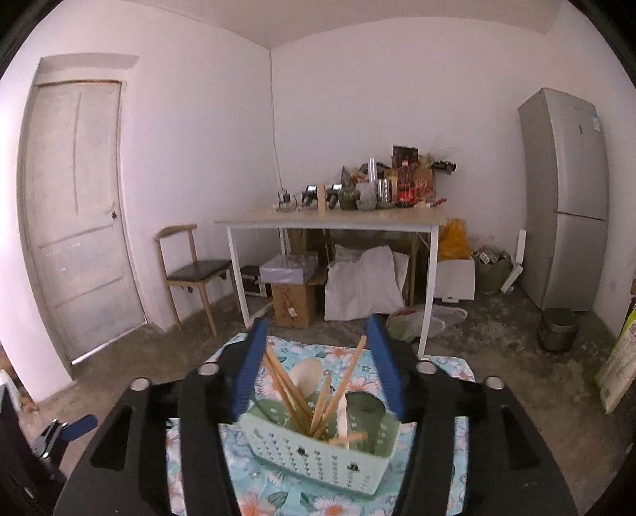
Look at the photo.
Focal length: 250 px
**Question:** camera to the chopsticks at (294, 393) longer than camera to the basket at (318, 449)? (yes/no)
**Answer:** yes

**Question:** Let me know whether the spoon at (306, 375) is farther from the camera than 40 cm. (yes/no)
**Answer:** no

**Question:** I want to know how far the spot at pixel (329, 161) is from the camera.
**Answer:** ~225.6 cm

**Question:** How far does the spot at pixel (205, 382) lie from the point of view of this shot?
**Answer:** ~7.0 cm

**Question:** Along the viewing direction, how far away is the spot at pixel (294, 258)?
**Answer:** ~161.3 cm

